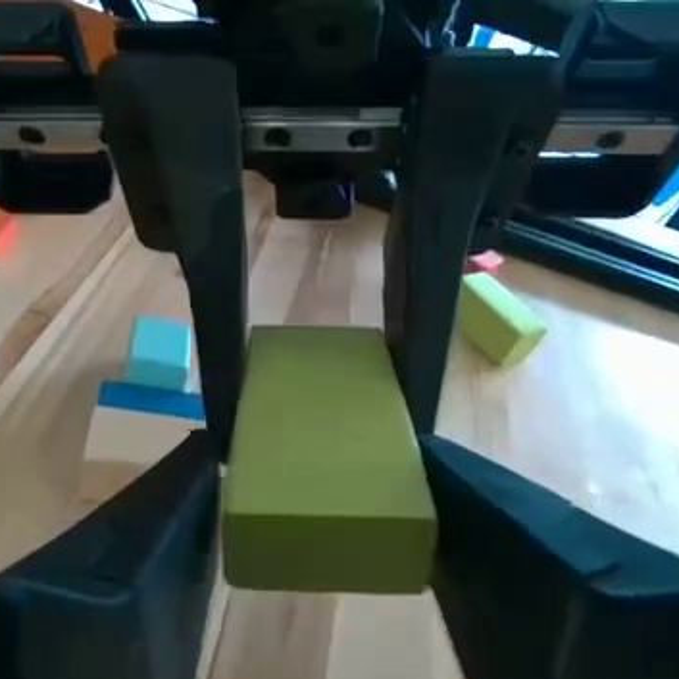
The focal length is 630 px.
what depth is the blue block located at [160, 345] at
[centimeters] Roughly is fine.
30 centimeters
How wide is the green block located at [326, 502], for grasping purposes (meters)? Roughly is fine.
0.03 meters
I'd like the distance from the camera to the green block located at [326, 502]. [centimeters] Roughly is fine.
9 centimeters
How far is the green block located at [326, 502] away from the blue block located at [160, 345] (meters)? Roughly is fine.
0.22 meters
